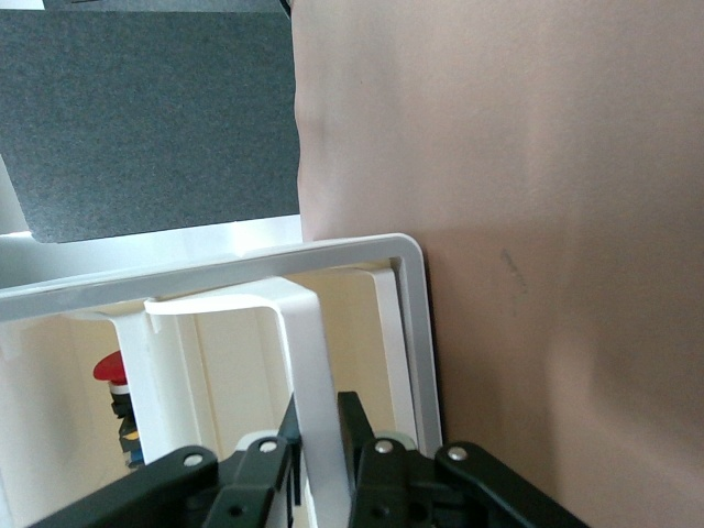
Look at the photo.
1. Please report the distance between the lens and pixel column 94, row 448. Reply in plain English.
As far as I can tell, pixel column 94, row 448 is 27.1 cm from the camera.
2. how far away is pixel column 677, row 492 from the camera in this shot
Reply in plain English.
Measured from the camera, pixel column 677, row 492 is 11.1 cm away.
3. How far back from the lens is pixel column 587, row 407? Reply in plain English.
Relative to the camera, pixel column 587, row 407 sits at a depth of 13.7 cm.
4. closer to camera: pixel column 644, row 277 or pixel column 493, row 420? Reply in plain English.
Weighing pixel column 644, row 277 against pixel column 493, row 420 for camera distance, the nearer is pixel column 644, row 277.
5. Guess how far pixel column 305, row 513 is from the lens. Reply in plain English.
The distance from the camera to pixel column 305, row 513 is 17.1 cm.
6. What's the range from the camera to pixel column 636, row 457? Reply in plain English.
Pixel column 636, row 457 sits 12.1 cm from the camera.
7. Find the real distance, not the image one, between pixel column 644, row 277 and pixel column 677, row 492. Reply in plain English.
The distance separating pixel column 644, row 277 and pixel column 677, row 492 is roughly 5.7 cm.
